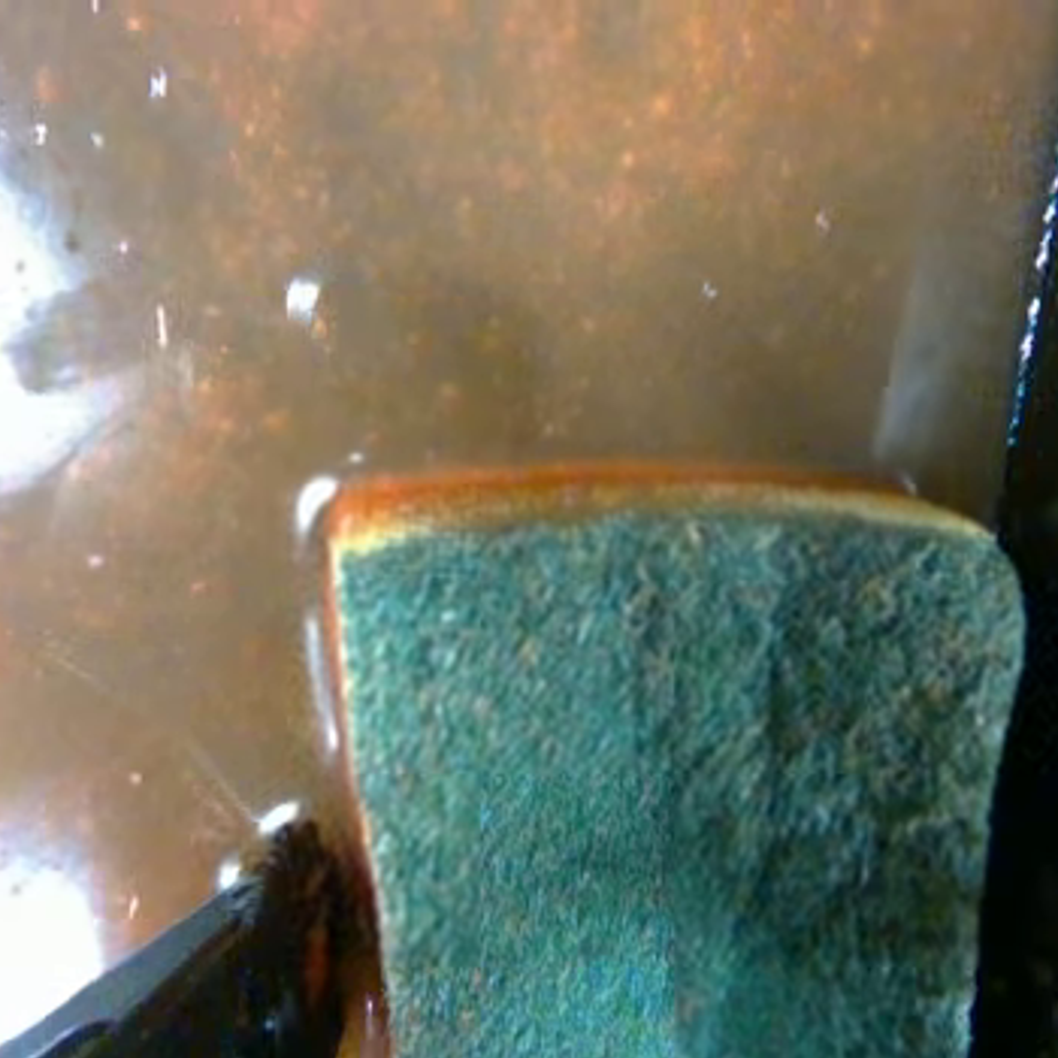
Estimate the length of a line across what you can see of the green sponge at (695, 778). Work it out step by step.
Physical span ≈ 5.4 cm
Opposite edges: (355, 778), (993, 778)
Span in pixels = 993 − 355 = 638 px
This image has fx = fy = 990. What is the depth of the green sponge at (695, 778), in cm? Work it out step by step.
Depth = focal length × physical span / span in pixels = 990 × 5.4 / 638 = 8.4 cm
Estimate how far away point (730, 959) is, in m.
0.086
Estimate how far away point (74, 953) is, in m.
0.090
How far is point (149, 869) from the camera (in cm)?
9.1
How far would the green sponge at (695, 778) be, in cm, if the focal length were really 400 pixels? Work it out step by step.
Depth = focal length × physical span / span in pixels = 400 × 5.4 / 638 = 3.4 cm
